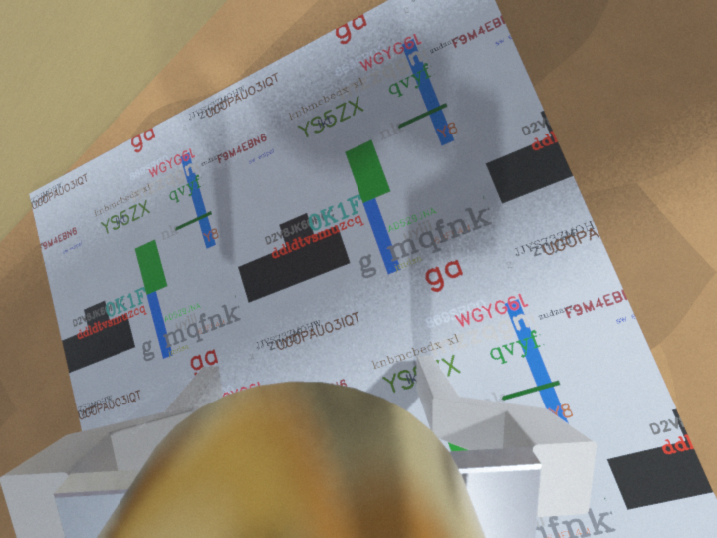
Q1. What distance is the spot at [536, 95] from the camera at?
A1. approximately 0.132 metres

Q2. What distance is the spot at [175, 288] from the camera at?
A2. approximately 0.164 metres

Q3. What distance is the spot at [184, 372] from the camera at?
A3. approximately 0.160 metres

Q4. What distance is the spot at [514, 58] from the camera at?
A4. approximately 0.134 metres

Q5. What distance is the spot at [263, 225] from the camera at?
A5. approximately 0.155 metres

Q6. What distance is the spot at [47, 298] from the camera at?
A6. approximately 0.181 metres

Q7. How far is the spot at [429, 211] from where the picture was taken?
A7. approximately 0.139 metres

Q8. Report the point-to-point distance between the spot at [263, 225] and the spot at [184, 372].
A8. approximately 0.065 metres

